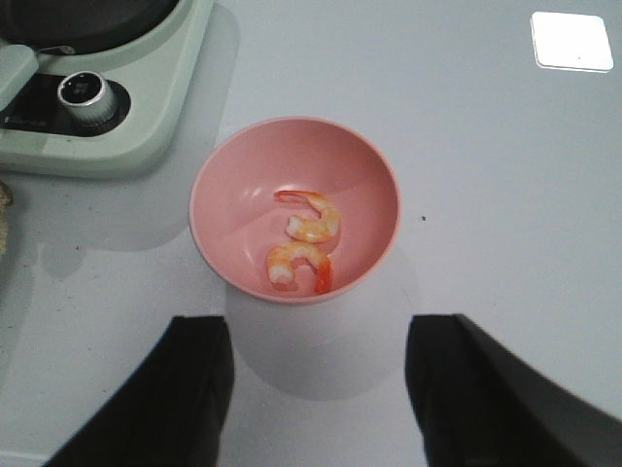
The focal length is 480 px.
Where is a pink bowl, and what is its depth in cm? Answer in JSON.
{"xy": [290, 153], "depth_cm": 35.0}
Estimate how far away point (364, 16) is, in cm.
46.7
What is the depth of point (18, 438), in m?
0.298
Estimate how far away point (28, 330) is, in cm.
32.7
